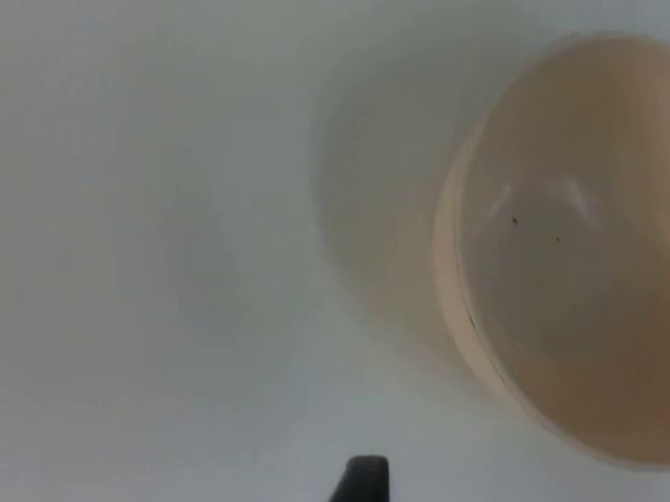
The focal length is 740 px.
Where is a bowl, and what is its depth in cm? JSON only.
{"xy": [604, 241], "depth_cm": 31.9}
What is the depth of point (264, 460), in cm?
25.8
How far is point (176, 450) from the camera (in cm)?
24.8
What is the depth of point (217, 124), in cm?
26.9
